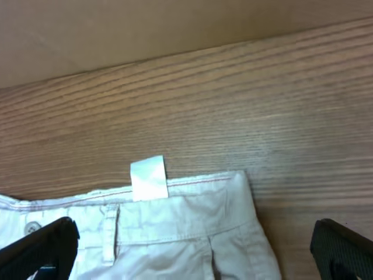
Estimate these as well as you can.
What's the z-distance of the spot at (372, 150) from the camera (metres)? roughly 0.208 metres
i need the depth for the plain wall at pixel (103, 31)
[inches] roughly 8.8 inches
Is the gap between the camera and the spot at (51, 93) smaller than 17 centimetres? no
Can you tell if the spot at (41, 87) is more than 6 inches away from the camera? yes
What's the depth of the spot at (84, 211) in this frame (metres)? roughly 0.269 metres
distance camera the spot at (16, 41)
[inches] roughly 9.0 inches
